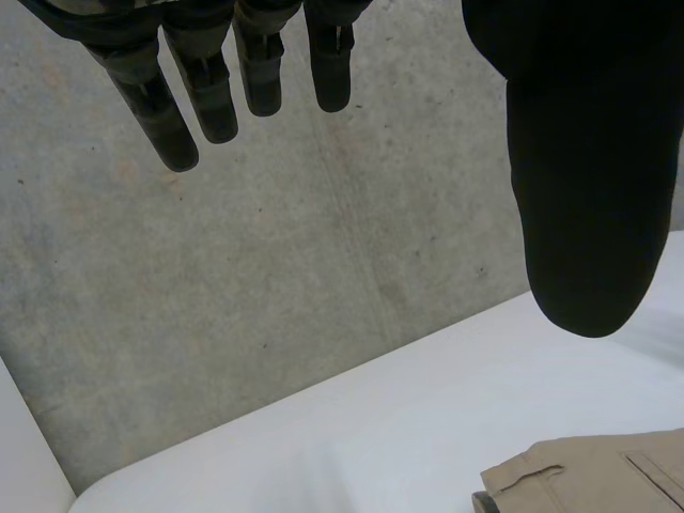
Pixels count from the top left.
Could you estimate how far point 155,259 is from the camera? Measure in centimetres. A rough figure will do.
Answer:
65 centimetres
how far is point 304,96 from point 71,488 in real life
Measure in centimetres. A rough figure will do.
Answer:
72 centimetres
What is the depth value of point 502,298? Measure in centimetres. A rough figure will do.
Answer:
80 centimetres
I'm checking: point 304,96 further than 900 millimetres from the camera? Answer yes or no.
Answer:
no
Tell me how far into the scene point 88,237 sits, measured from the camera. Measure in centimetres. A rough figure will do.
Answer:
62 centimetres
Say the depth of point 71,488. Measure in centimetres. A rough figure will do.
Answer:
64 centimetres
